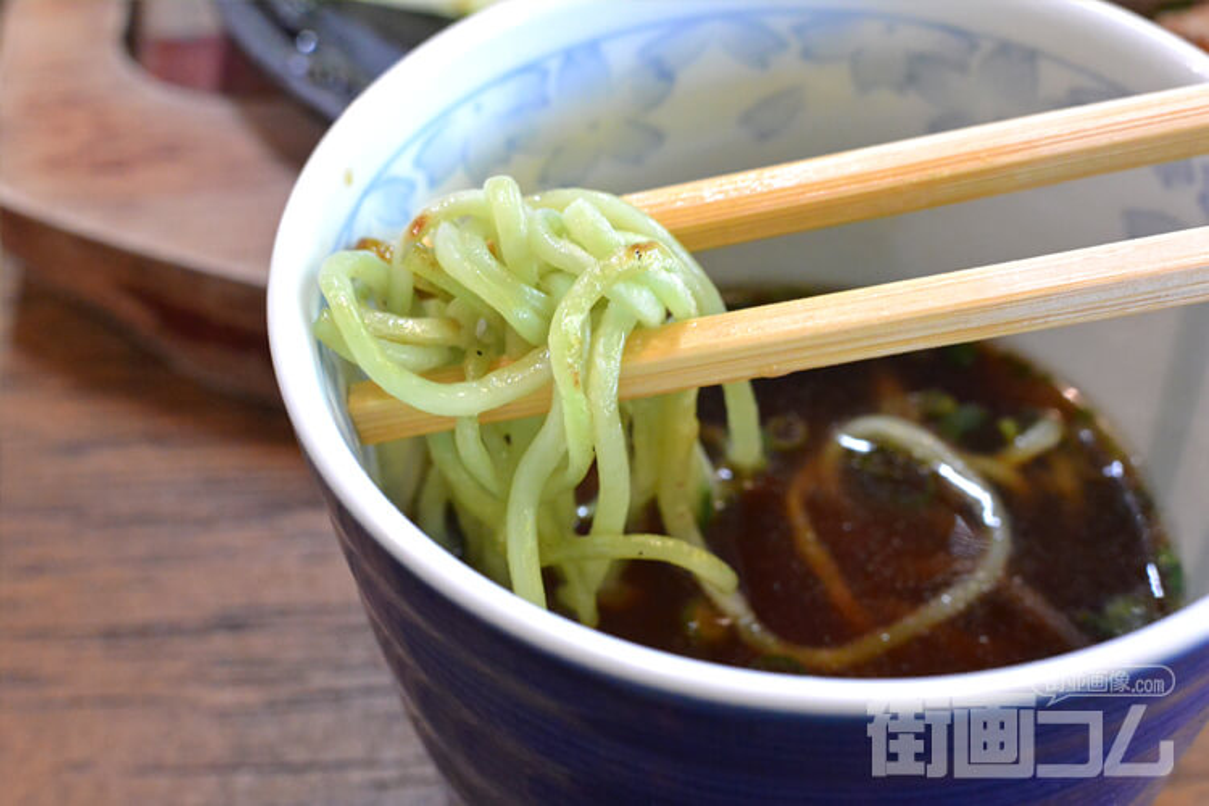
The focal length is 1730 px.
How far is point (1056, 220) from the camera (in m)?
0.140
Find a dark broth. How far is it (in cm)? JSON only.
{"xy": [919, 523], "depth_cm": 14.0}
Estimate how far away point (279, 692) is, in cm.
15.0
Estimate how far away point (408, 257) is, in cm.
11.9
